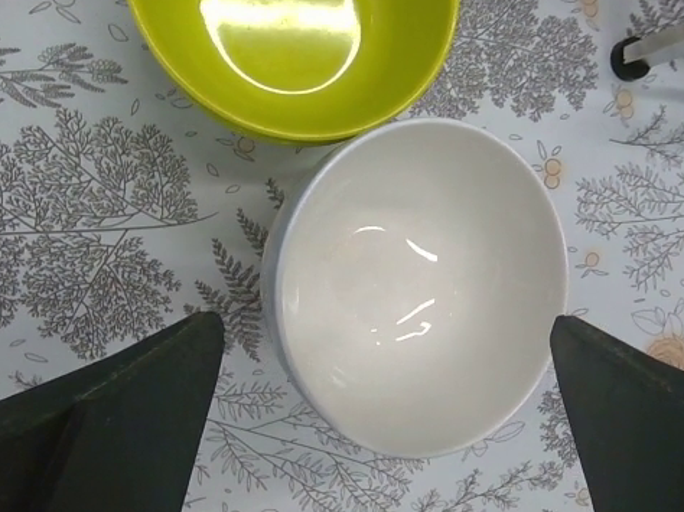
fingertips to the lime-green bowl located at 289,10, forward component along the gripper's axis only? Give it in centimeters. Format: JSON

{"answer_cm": 14.2}

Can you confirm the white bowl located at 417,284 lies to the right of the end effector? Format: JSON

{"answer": true}

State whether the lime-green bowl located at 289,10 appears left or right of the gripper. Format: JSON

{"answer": "left"}

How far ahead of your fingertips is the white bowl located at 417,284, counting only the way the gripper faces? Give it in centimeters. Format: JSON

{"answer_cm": 6.8}

